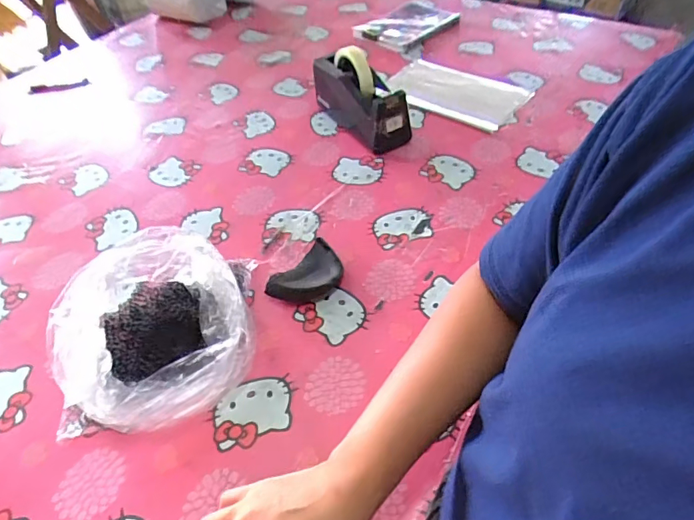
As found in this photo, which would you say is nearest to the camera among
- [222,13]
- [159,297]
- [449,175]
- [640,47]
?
[159,297]

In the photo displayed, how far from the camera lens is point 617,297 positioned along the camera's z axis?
217 millimetres

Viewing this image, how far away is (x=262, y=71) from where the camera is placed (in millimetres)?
1011

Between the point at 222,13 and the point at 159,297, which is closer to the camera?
the point at 159,297

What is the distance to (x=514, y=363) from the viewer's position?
0.266m

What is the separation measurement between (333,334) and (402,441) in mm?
230

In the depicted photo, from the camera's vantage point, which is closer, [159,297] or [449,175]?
[159,297]

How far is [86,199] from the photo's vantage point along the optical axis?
74.3 centimetres

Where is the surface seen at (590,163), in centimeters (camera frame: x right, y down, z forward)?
(13.8, -5.5, 26.3)

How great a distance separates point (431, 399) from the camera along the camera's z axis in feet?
1.131

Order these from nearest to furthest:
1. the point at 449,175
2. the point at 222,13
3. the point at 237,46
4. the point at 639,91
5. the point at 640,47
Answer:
the point at 639,91
the point at 449,175
the point at 640,47
the point at 237,46
the point at 222,13

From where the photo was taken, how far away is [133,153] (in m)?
0.824

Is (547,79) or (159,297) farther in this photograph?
(547,79)

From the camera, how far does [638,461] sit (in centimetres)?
19.2

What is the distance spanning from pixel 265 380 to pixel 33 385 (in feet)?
0.882

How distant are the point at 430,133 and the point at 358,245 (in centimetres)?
28.9

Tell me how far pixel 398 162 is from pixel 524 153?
0.202 metres

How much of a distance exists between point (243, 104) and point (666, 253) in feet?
2.703

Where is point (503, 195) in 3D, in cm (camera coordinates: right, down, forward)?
(23.4, -9.7, 69.4)

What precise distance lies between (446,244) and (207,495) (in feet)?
1.353

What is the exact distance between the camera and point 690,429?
18.0 cm

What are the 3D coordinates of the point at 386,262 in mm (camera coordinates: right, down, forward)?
(52, 3, 621)

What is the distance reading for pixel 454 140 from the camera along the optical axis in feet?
2.591
